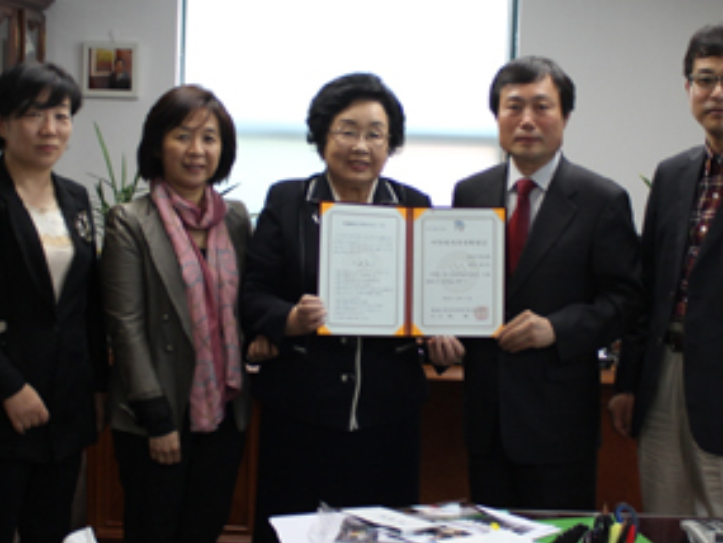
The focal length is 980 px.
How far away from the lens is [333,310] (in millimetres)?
2430

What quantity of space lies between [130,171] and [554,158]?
11.2 feet

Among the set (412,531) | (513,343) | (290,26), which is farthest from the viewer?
(290,26)

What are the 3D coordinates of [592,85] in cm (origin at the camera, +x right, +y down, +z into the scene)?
(125, -101, 527)

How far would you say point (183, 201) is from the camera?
259 cm

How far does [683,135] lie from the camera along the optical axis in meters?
5.29

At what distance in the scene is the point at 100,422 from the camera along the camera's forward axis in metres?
2.88

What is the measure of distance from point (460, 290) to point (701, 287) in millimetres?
625

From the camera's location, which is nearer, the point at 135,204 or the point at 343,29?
the point at 135,204

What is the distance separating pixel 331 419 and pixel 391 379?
0.61 ft

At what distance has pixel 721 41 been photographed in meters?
2.48

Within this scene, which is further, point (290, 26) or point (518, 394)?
point (290, 26)

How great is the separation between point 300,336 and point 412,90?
127 inches

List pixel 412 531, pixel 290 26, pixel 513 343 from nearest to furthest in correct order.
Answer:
pixel 412 531, pixel 513 343, pixel 290 26

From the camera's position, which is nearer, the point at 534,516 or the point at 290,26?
the point at 534,516

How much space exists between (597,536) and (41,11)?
14.5ft

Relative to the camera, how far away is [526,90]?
8.17 ft

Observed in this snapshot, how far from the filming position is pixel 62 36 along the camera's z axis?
5323 millimetres

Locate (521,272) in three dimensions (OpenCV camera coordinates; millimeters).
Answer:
(412, 1, 2536)

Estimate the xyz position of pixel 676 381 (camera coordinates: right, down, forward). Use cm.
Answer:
(83, 29, 261)

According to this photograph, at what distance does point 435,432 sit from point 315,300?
1820 millimetres

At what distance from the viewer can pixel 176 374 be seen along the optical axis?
258cm

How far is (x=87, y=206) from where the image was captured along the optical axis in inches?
110
